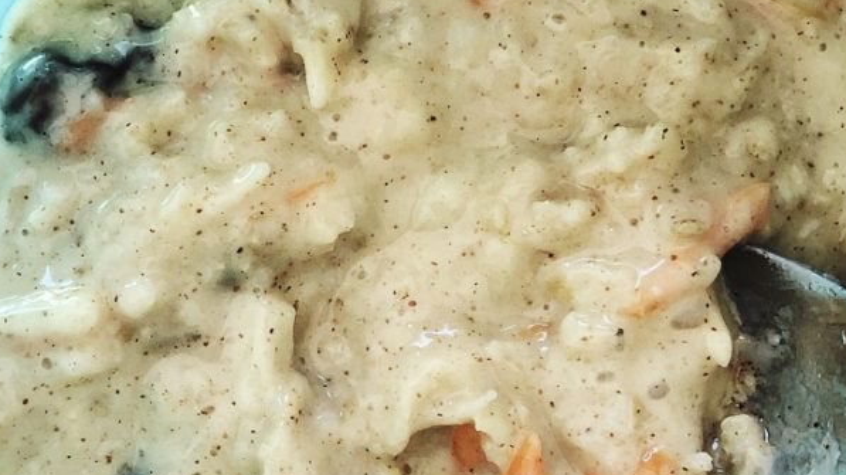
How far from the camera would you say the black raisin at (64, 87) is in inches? 9.5 inches
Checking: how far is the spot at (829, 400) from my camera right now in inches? 9.5 inches
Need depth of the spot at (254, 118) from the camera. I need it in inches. 9.4 inches
